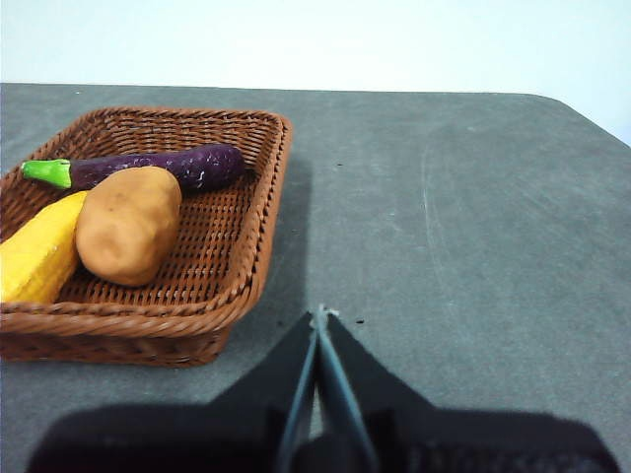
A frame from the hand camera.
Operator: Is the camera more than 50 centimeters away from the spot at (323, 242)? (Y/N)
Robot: N
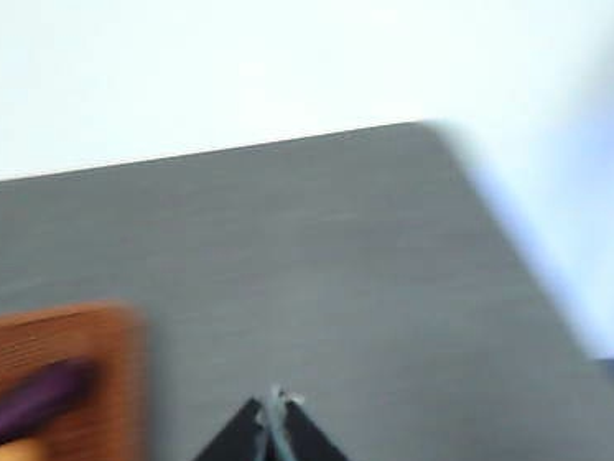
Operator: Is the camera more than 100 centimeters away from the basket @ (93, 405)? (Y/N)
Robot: N
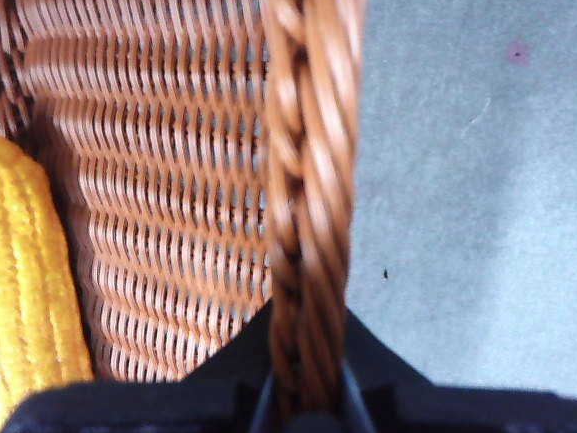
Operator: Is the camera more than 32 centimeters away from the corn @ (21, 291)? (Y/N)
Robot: N
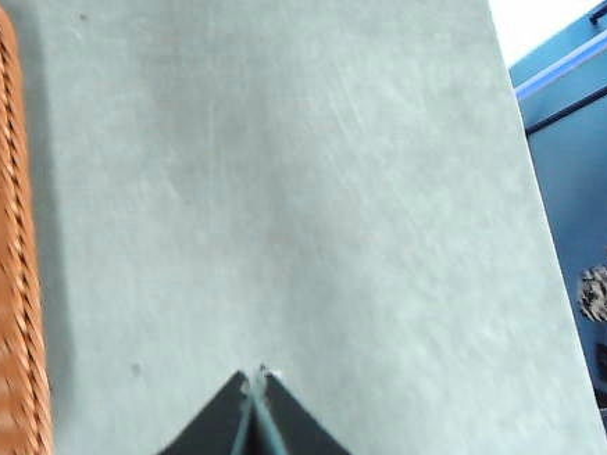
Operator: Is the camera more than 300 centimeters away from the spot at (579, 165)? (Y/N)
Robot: N
